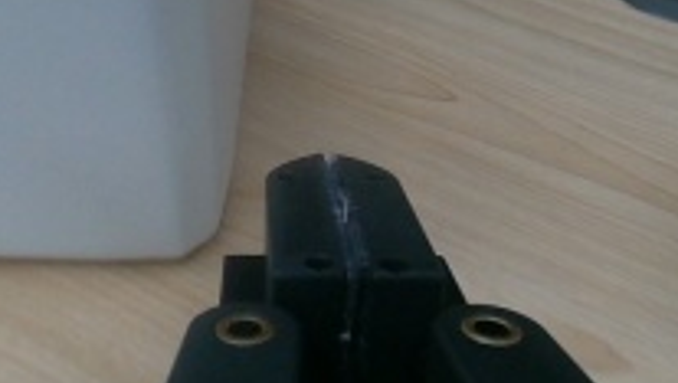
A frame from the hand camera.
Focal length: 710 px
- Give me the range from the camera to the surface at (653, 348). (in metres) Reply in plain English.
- 0.169 metres, roughly.
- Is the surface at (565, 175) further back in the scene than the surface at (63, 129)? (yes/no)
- Yes
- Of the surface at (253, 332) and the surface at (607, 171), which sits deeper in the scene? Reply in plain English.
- I think the surface at (607, 171).
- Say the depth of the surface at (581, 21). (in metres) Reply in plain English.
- 0.255 metres, roughly.
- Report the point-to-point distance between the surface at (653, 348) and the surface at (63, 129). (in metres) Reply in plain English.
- Straight line: 0.138 metres.
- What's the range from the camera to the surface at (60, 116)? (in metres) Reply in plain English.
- Roughly 0.137 metres from the viewpoint.
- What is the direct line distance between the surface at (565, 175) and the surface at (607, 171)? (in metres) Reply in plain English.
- Approximately 0.012 metres.
